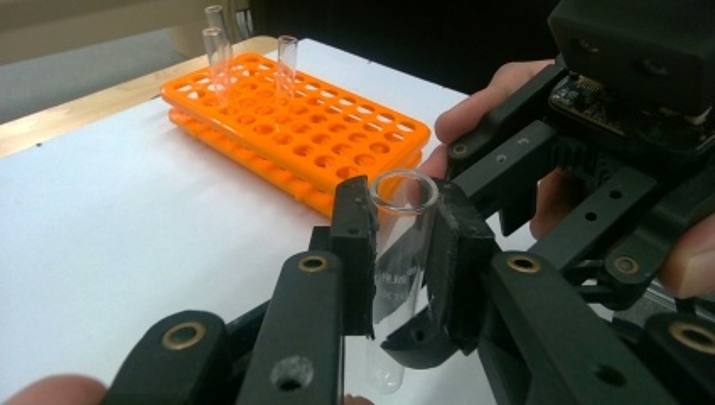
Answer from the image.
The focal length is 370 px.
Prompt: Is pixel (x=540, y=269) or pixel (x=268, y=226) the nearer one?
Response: Pixel (x=540, y=269).

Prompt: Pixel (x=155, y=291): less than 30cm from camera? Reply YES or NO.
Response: YES.

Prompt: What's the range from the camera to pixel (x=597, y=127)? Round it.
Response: About 12cm.

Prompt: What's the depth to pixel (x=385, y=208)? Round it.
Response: About 9cm.

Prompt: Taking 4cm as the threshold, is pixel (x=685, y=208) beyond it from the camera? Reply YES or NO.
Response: YES.

